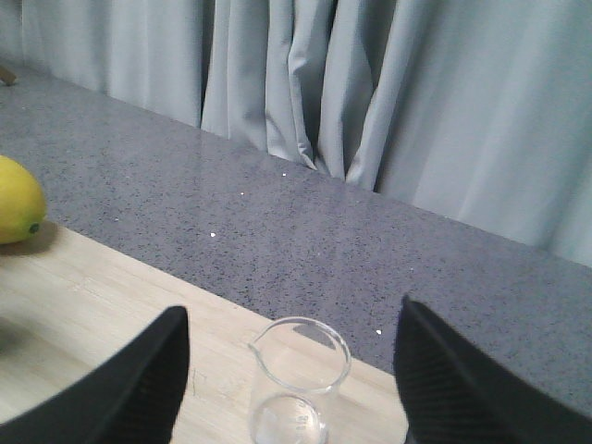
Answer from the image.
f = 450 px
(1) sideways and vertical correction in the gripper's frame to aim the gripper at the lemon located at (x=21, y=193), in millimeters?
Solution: It's 200 millimeters left and 34 millimeters down in the gripper's frame.
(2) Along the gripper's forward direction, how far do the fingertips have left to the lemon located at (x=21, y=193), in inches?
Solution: That'd be 9 inches.
